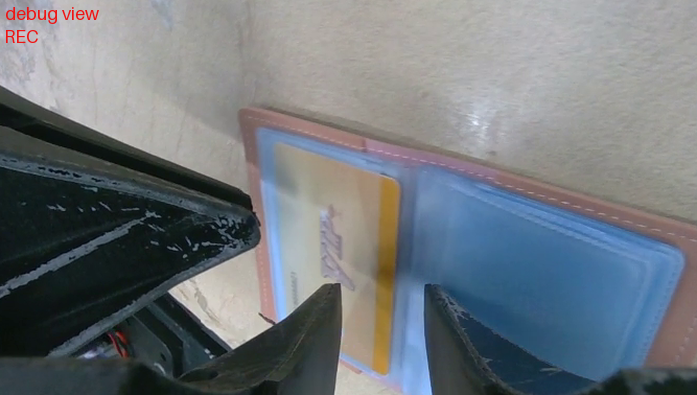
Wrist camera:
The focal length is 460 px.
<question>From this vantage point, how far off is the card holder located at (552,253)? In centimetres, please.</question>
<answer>11.5 centimetres</answer>
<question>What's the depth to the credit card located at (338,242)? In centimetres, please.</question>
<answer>17.1 centimetres</answer>
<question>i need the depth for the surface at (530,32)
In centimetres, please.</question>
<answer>10.6 centimetres</answer>
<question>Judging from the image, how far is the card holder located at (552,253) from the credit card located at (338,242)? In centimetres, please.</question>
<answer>8.0 centimetres</answer>
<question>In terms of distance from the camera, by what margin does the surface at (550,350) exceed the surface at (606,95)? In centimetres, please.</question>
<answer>2.5 centimetres</answer>
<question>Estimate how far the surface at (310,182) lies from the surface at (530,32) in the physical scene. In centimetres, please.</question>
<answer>9.2 centimetres</answer>
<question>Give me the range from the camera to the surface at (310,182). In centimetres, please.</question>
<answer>17.0 centimetres</answer>
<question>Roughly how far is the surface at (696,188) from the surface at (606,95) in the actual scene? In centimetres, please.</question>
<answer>2.9 centimetres</answer>
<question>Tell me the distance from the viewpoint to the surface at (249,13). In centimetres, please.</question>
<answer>16.2 centimetres</answer>
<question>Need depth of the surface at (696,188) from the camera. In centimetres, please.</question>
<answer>9.4 centimetres</answer>
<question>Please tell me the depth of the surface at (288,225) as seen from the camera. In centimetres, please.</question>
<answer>18.7 centimetres</answer>
